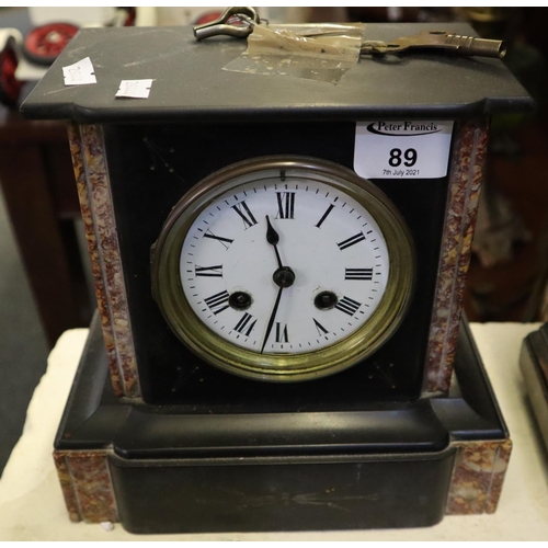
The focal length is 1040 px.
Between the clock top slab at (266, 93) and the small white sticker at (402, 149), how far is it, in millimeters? Straight line: 67 mm.
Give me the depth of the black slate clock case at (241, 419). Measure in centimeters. It's 53.6 cm away.
